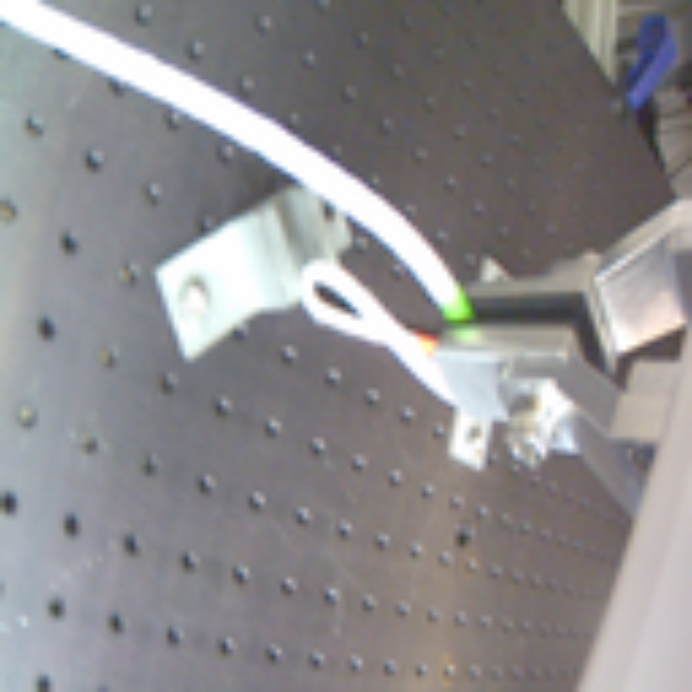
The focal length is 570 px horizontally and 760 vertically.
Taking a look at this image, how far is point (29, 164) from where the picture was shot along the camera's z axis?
0.183 m

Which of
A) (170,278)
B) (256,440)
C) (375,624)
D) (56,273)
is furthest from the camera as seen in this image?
(375,624)

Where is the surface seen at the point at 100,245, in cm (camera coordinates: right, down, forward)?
(-9.1, -2.8, 20.0)

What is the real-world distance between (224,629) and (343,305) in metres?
0.123

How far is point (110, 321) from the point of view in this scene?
203 mm

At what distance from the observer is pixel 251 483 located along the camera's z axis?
0.241m

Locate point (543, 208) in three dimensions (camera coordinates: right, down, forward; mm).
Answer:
(139, -70, 369)

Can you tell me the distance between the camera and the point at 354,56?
270 millimetres

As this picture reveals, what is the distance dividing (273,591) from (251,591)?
0.44 inches

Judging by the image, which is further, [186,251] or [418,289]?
[418,289]

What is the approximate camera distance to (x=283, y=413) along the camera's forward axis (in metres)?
0.250

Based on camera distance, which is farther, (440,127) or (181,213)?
(440,127)

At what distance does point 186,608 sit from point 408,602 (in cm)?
12.8

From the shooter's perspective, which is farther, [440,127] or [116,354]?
[440,127]

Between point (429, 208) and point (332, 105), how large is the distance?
0.072 m

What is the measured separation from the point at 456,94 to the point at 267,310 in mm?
158

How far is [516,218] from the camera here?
0.350 metres

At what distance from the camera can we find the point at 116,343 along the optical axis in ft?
0.672

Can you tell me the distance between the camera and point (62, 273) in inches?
7.56

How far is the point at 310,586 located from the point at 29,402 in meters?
0.142

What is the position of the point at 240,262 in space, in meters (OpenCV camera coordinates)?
(-0.042, -0.026, 0.232)

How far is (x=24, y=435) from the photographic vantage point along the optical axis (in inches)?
7.25

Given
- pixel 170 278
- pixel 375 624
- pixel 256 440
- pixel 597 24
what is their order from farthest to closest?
pixel 597 24, pixel 375 624, pixel 256 440, pixel 170 278
